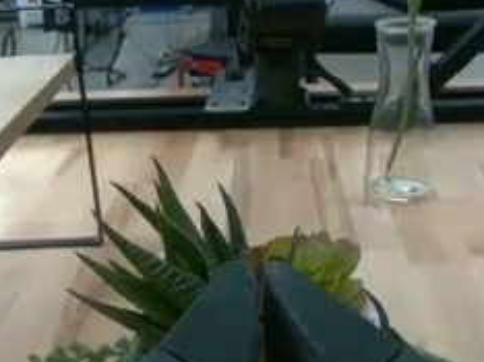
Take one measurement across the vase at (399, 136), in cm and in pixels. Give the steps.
Physical size ~ 15.5 cm
Endpoints: (397, 202), (403, 18)
Apparent size = sqrt((403 - 397)**2 + (202 - 18)**2) = 184 px
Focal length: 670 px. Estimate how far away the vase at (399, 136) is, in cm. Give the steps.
Depth = focal length * physical size / apparent size = 670 * 15.5 / 184 = 56.4 cm
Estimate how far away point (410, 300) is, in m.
0.441
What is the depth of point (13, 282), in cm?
50.8
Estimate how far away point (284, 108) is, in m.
0.789
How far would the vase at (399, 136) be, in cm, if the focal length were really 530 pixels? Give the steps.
Depth = focal length * physical size / apparent size = 530 * 15.5 / 184 = 44.6 cm
